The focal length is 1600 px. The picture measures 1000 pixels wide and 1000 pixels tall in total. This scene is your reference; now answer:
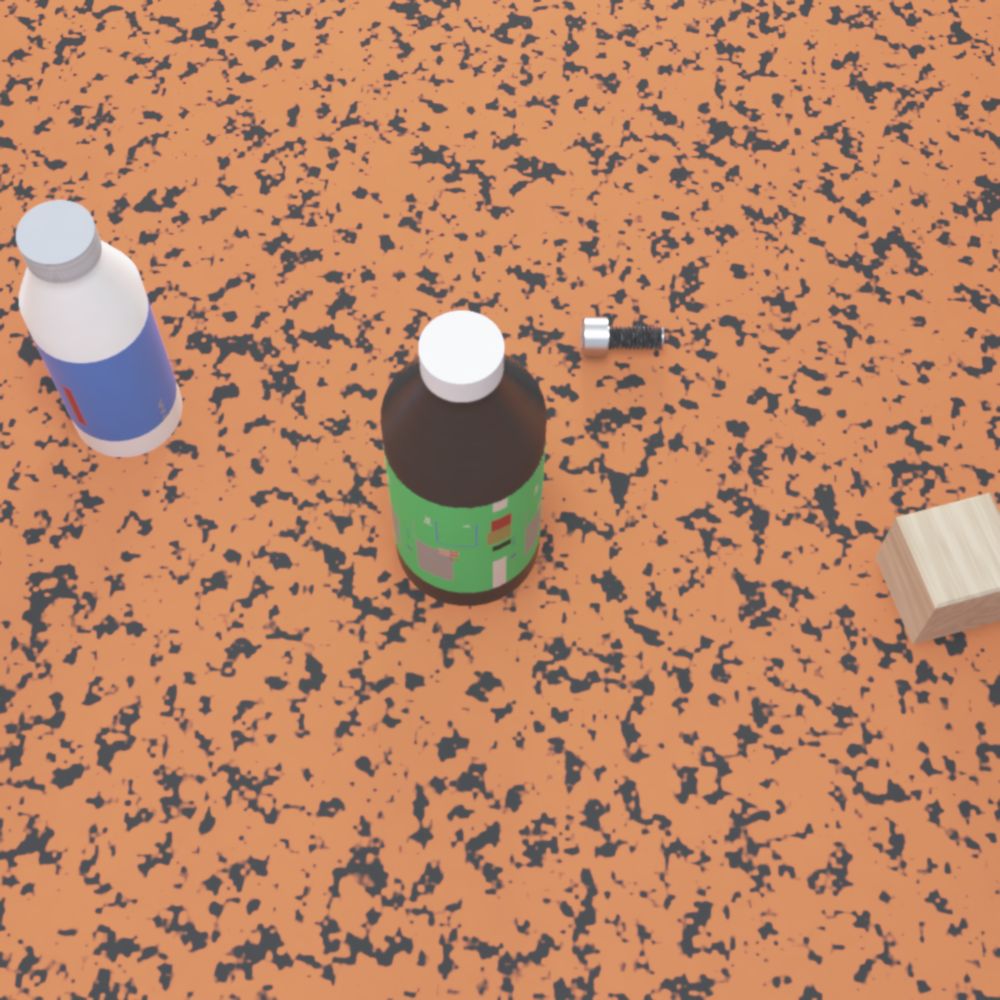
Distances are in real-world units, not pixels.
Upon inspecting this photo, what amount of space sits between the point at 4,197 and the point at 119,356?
0.602ft

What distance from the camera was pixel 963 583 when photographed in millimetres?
652

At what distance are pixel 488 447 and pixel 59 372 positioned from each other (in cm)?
19.8

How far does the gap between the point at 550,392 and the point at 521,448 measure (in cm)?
15.1

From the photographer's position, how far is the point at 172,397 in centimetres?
71.6

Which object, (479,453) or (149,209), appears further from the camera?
(149,209)

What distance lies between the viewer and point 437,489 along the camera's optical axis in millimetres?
597

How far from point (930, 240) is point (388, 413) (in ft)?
1.06

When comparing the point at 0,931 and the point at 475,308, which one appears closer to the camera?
the point at 0,931

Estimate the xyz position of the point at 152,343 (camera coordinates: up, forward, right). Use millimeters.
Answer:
(66, 675, -146)

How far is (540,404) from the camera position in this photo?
605 millimetres

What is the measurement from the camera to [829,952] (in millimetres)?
628

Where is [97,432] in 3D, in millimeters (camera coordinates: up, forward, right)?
(30, 706, -177)

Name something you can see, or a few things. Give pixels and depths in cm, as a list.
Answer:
- block [944, 567]: 65.5 cm
- bottle [465, 463]: 58.7 cm

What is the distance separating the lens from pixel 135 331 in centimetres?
65.5

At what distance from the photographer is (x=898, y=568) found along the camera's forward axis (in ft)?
2.23

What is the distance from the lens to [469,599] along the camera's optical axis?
68.6cm
